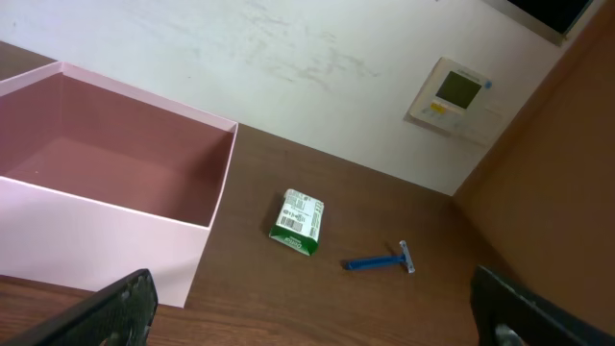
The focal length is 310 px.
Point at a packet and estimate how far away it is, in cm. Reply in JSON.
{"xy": [299, 223], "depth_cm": 37.1}
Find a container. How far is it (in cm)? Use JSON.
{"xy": [106, 231], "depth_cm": 20.9}
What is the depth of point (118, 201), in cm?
32.0
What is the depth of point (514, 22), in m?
0.567
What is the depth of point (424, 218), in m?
0.596
